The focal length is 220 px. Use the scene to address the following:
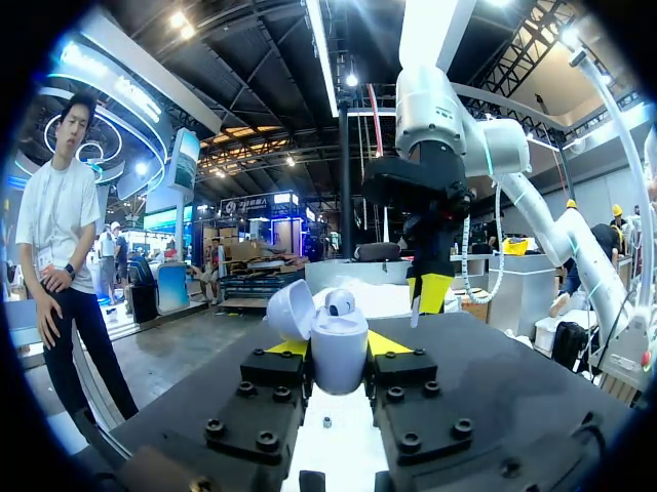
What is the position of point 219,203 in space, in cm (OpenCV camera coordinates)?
(-354.8, -141.6, 564.1)

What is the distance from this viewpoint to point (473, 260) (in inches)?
92.47

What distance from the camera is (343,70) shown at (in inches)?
90.15

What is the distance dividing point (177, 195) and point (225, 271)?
1549 mm

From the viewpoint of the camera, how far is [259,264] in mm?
2881

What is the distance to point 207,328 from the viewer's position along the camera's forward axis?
82.93 inches

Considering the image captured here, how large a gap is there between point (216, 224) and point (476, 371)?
20.561 feet

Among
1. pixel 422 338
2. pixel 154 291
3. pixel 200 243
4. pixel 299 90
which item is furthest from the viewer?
pixel 200 243

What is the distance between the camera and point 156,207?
312.6cm

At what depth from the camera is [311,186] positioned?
5768 millimetres

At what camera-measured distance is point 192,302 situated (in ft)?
9.003

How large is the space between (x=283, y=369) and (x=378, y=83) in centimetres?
370.0

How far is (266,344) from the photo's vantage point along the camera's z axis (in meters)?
0.459

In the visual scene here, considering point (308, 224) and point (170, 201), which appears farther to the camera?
point (308, 224)

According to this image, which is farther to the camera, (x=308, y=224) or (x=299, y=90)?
(x=308, y=224)

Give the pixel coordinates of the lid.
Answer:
(290, 309)

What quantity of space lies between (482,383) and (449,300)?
870 millimetres

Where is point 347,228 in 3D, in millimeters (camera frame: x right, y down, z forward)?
(110, -275, 2589)
